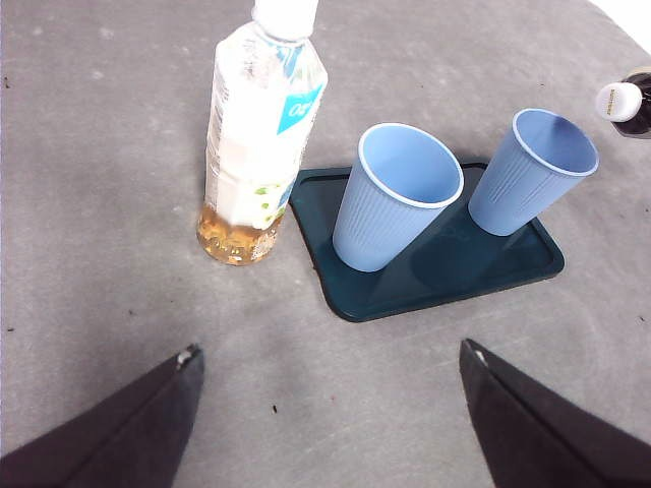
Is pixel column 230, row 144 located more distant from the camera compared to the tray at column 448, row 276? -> No
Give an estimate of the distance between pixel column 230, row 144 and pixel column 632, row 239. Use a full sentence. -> Pixel column 230, row 144 and pixel column 632, row 239 are 49.6 cm apart.
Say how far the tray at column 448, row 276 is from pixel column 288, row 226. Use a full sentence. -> Taking depth into account, the tray at column 448, row 276 and pixel column 288, row 226 are 15.4 cm apart.
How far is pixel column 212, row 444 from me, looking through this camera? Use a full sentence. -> From where the picture was taken, pixel column 212, row 444 is about 29.6 cm away.
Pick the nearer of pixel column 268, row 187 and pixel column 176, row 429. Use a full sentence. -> Between pixel column 268, row 187 and pixel column 176, row 429, the one that comes first in depth is pixel column 176, row 429.
